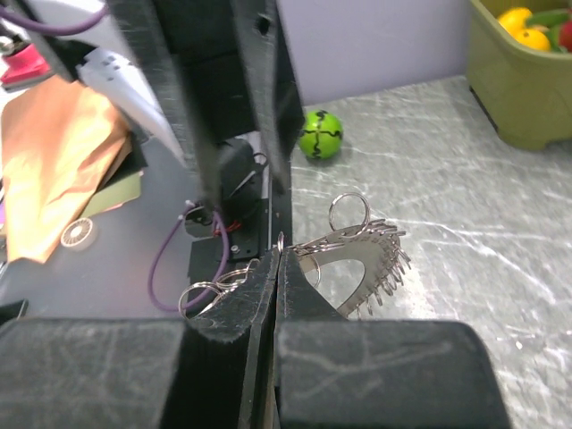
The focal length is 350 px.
camera range gap pixel column 64, row 106 over pixel column 407, row 180 ... 22 centimetres
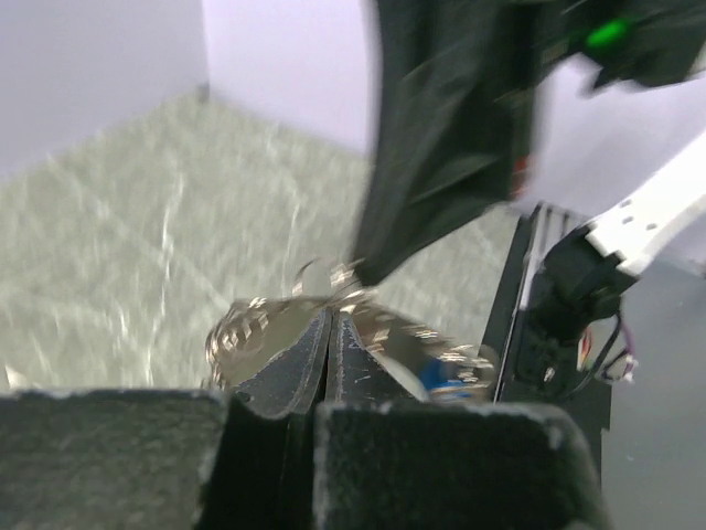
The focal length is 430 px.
camera range gap pixel column 260, row 183 over pixel column 458, row 465 ... 67 centimetres
